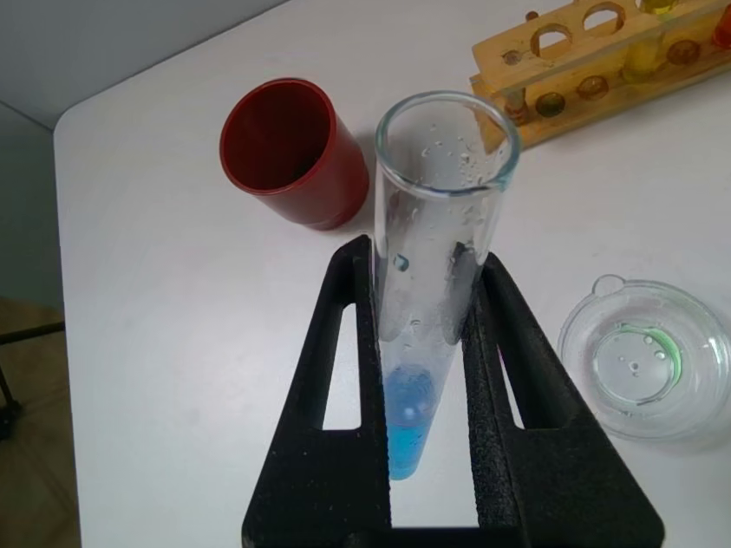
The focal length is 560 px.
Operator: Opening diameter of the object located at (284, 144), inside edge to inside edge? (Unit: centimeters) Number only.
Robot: 7.6
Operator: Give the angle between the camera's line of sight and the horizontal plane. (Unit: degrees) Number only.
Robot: 66
